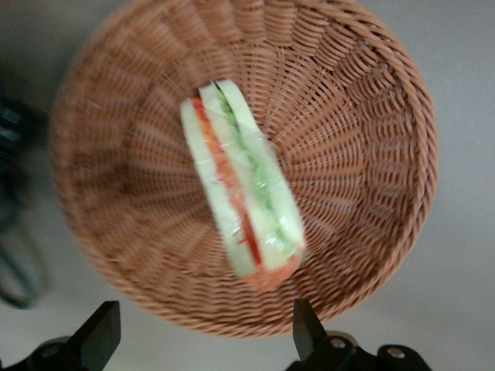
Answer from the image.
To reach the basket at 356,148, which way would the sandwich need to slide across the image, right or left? right
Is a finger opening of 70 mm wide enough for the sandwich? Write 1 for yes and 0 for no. 1
